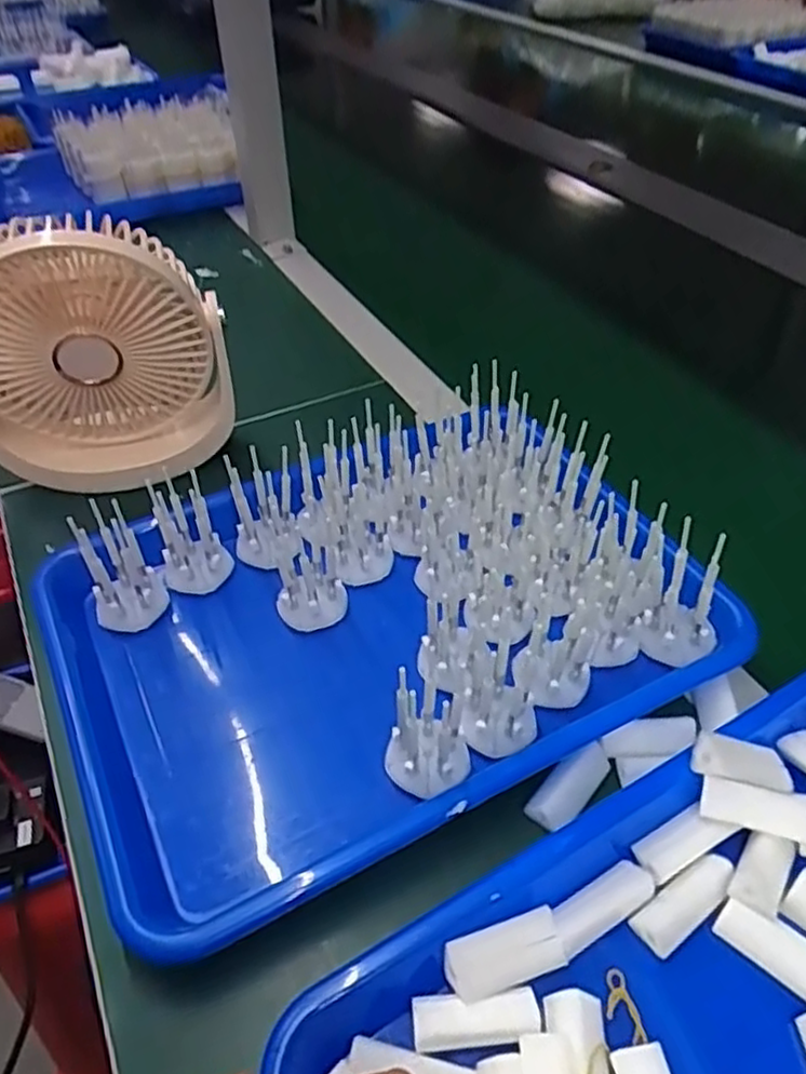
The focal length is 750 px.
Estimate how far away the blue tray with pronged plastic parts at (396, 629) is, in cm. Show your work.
Endpoints: (95, 852), (724, 537)
Physical size ≈ 37.7 cm
Size in pixels = √((724 - 95)² + (852 - 537)²) = 703 px
Depth = focal length × physical size / size in pixels = 750 × 37.7 / 703 = 40.2 cm
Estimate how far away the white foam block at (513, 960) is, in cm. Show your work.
Endpoints: (446, 978), (559, 935)
Physical size ≈ 4.7 cm
Size in pixels = √((559 - 446)² + (978 - 935)²) = 121 px
Depth = focal length × physical size / size in pixels = 750 × 4.7 / 121 = 29.1 cm
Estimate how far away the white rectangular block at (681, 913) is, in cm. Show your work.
Endpoints: (644, 943), (730, 861)
Physical size ≈ 4.8 cm
Size in pixels = √((730 - 644)² + (943 - 861)²) = 119 px
Depth = focal length × physical size / size in pixels = 750 × 4.8 / 119 = 30.3 cm
